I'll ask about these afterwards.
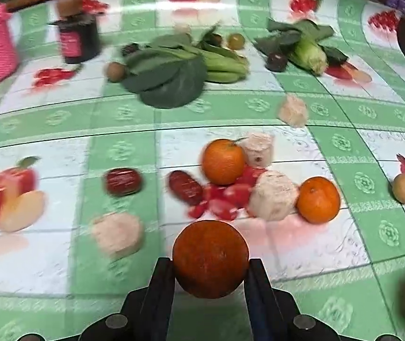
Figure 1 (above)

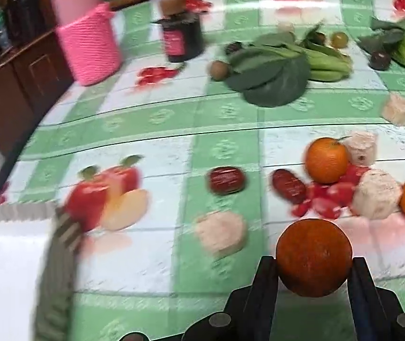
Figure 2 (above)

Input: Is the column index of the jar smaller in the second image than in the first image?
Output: No
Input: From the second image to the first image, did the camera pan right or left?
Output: Right
